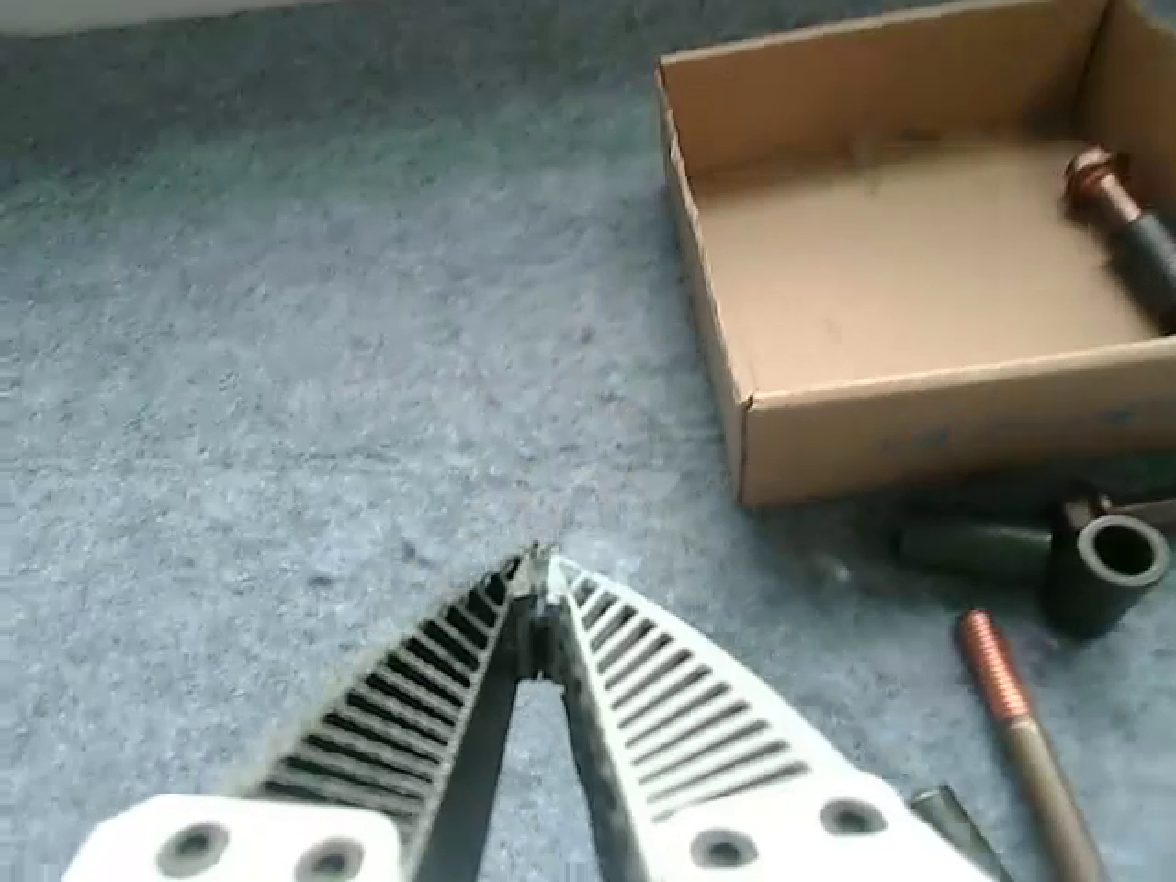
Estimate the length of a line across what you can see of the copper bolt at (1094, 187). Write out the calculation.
Real size: about 2.7 cm
Endpoints: (1078, 155), (1115, 227)
Apparent size = sqrt((1115 - 1078)^2 + (227 - 155)^2) = 81 px
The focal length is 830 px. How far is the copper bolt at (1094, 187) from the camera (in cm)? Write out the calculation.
Distance from the camera = focal length * real size / apparent size = 830 * 2.7 / 81 = 27.7 cm
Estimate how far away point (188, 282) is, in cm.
33.3
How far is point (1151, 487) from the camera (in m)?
0.219
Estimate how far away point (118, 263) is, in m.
0.347
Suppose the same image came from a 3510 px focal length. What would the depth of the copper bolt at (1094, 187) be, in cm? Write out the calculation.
Distance from the camera = focal length * real size / apparent size = 3510 * 2.7 / 81 = 117.0 cm
